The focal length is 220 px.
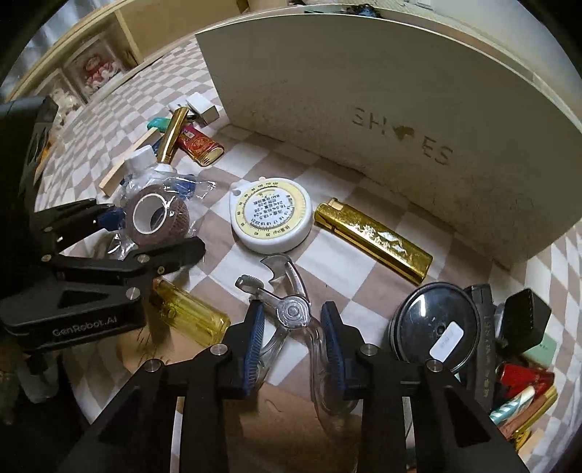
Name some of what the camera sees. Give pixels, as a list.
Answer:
- clear clip (291,309)

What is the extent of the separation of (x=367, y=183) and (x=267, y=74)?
11.5 centimetres

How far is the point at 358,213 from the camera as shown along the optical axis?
14.0 cm

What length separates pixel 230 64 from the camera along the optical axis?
0.452 ft

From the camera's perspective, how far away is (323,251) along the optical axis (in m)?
0.140

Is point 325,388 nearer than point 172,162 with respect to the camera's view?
Yes

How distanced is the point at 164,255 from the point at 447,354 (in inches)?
6.61

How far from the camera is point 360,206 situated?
15.2cm

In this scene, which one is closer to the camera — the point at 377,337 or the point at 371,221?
the point at 377,337

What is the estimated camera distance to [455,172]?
10.2 cm

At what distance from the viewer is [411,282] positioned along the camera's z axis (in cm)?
12.5

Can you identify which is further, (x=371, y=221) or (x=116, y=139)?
(x=116, y=139)

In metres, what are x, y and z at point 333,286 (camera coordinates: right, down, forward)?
(0.024, 0.021, 0.131)

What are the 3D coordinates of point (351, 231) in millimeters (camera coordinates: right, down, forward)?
(37, -11, 137)

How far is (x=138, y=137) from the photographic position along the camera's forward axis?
0.231 meters

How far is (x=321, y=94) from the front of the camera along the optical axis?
123 millimetres

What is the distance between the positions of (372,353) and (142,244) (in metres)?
0.159

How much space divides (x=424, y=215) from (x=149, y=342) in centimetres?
20.9
